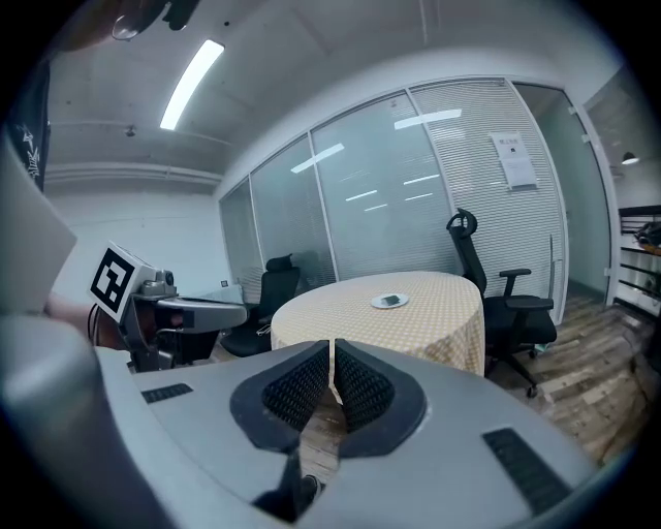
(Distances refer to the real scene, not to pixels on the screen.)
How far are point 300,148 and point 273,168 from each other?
0.447 metres

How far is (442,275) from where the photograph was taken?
79.2 centimetres

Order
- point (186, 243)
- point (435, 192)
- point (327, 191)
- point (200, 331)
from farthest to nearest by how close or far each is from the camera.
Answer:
point (186, 243), point (327, 191), point (435, 192), point (200, 331)

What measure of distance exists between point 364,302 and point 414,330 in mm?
320

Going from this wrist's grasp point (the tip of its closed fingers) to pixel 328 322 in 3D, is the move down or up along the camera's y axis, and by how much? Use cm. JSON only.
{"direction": "down", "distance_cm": 15.7}

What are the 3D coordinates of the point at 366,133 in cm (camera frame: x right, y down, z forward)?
(31.5, -119.8, 117.2)

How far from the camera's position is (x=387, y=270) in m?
1.304

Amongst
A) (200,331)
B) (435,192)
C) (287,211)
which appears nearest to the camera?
(200,331)

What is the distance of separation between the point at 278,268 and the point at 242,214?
4.154ft

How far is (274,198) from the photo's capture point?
1.769m

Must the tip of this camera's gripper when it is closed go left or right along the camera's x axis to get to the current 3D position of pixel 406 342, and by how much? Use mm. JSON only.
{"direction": "right", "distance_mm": 186}

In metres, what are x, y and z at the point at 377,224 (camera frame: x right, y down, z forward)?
(0.391, -0.339, 1.285)

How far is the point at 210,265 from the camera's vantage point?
2.306 metres

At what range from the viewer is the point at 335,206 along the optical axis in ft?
4.714

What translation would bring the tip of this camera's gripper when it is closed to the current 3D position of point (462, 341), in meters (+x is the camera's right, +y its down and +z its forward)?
(0.353, 0.152, 0.212)

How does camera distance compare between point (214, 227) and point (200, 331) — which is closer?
point (200, 331)

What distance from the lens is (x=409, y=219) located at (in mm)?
1158

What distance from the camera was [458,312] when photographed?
0.380 metres

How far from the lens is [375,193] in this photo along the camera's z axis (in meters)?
1.247

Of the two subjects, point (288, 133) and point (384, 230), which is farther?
point (288, 133)

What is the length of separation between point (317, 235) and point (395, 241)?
756 mm

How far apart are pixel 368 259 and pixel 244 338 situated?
4.135 ft

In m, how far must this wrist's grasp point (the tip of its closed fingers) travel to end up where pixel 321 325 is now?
0.454

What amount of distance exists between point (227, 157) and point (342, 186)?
2348 millimetres

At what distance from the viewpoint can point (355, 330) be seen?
1.489 feet

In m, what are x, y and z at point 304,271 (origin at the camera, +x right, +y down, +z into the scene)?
(-0.307, 0.076, 1.725)
